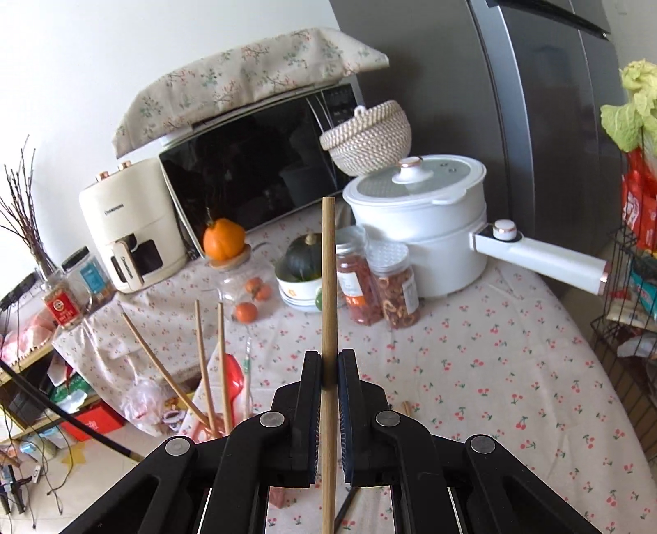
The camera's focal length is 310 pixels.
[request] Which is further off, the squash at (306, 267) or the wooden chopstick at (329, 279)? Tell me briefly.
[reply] The squash, it's more distant.
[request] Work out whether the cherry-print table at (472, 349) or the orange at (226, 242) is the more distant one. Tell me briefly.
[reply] That would be the orange.
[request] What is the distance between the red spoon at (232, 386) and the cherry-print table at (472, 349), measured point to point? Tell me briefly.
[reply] Best guess: 305 mm.
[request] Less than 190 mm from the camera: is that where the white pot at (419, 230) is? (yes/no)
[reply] No
